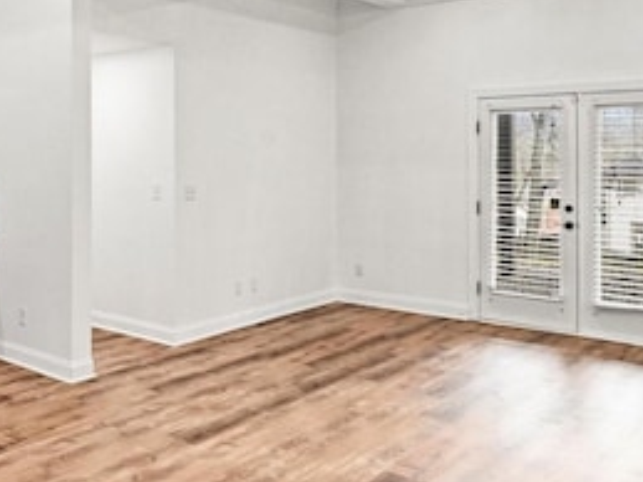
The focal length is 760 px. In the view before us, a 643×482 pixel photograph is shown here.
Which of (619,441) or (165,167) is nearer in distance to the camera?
(619,441)

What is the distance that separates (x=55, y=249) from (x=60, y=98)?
105 centimetres

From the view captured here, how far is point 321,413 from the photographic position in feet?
15.3

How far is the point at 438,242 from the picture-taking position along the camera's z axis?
7.56 metres

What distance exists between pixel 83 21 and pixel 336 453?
3.16 metres

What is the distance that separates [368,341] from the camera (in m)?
6.47

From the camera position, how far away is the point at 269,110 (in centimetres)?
704

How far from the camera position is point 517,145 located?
7.16 metres

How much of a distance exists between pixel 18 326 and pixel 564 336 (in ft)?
14.7

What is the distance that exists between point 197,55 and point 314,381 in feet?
9.17

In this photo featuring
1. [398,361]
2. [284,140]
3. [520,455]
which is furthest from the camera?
[284,140]

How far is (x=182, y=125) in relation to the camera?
6.06 m

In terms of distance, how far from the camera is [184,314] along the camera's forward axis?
622cm

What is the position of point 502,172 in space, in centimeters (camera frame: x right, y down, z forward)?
(154, -65, 724)

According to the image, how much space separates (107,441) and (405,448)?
1.55 meters

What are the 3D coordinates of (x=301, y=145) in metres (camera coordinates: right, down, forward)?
(-0.24, -0.96, 7.51)

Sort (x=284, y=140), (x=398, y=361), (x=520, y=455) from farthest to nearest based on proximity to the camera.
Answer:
(x=284, y=140) > (x=398, y=361) > (x=520, y=455)

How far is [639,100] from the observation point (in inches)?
260

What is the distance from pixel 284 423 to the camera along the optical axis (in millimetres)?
4460

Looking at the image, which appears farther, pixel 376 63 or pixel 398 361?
pixel 376 63

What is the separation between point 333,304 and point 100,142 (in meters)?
2.90

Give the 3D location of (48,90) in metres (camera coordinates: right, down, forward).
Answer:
(-1.89, -1.04, 4.92)

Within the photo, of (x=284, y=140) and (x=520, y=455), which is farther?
(x=284, y=140)
